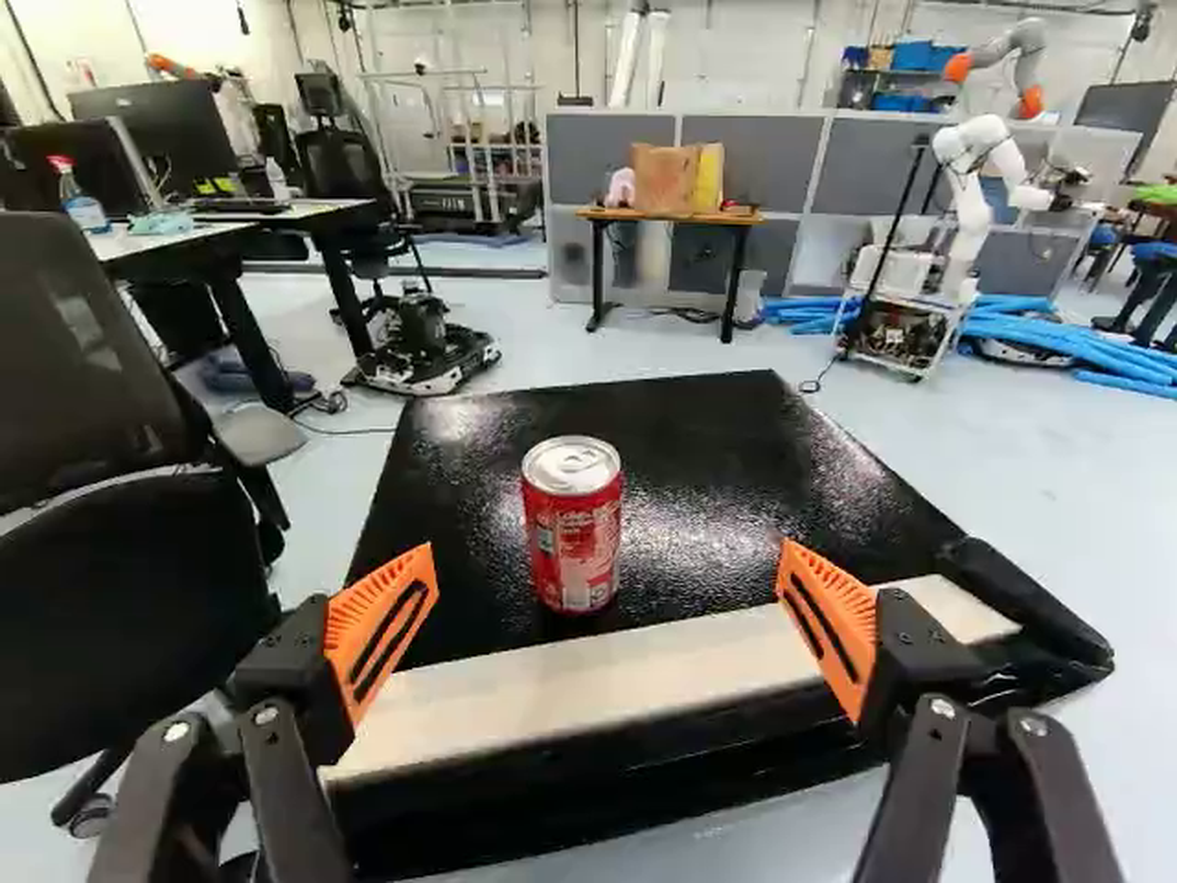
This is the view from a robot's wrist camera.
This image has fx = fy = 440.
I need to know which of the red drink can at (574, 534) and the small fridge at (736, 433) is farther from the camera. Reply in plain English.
Looking at the red drink can at (574, 534) and the small fridge at (736, 433), the one further back is the small fridge.
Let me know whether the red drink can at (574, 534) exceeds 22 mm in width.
Yes
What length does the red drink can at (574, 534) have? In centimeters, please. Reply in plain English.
In the real world, the longest dimension of the red drink can at (574, 534) is about 11.2 cm.
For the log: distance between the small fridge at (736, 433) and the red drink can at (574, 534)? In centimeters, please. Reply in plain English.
A straight line from the small fridge at (736, 433) to the red drink can at (574, 534) would be 27.9 cm long.
